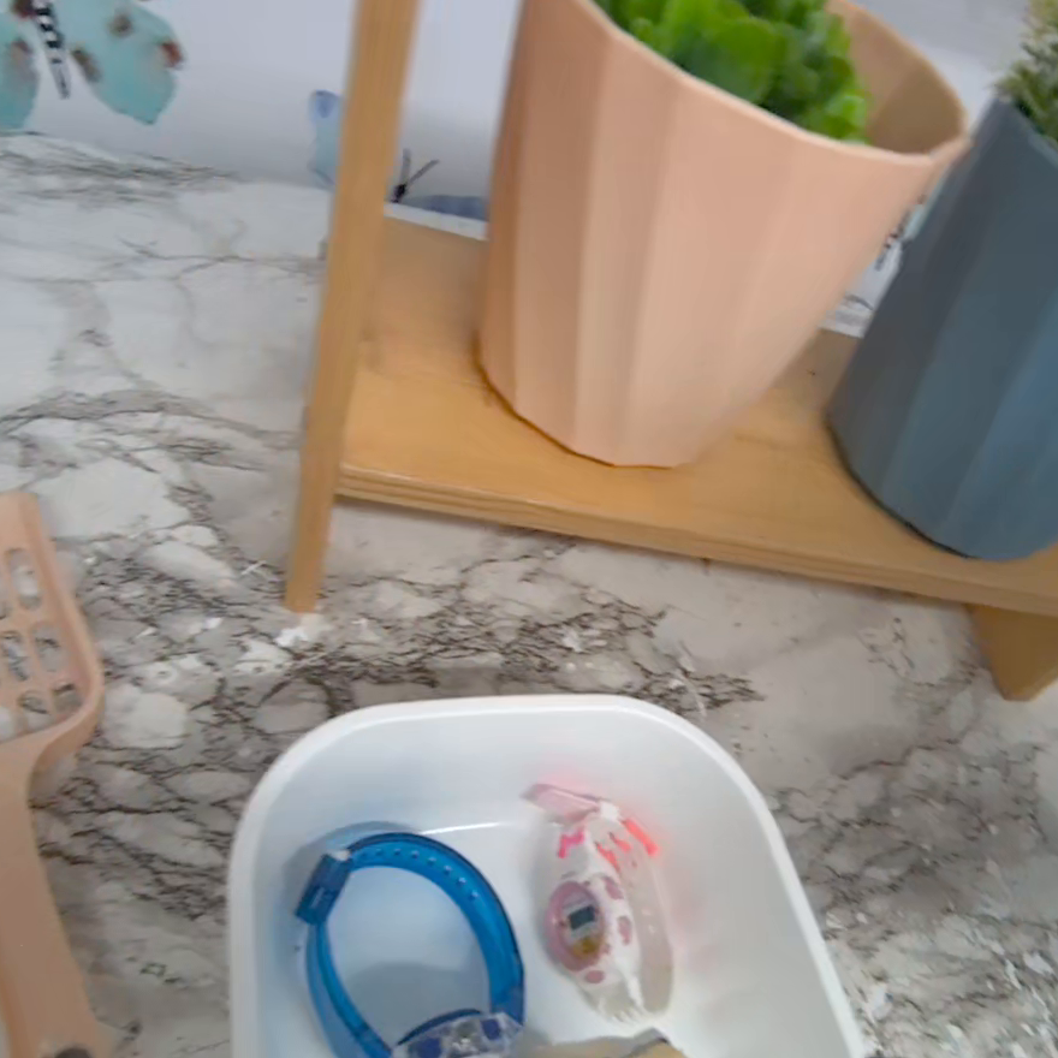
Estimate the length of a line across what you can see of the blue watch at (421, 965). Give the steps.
Actual size: about 6.5 cm
Endpoints: (314, 1003), (514, 934)
Size in the image = sqrt((514 - 314)^2 + (1003 - 934)^2) = 212 px
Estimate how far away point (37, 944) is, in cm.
22.2
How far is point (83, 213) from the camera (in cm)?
42.1
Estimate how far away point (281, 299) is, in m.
0.425
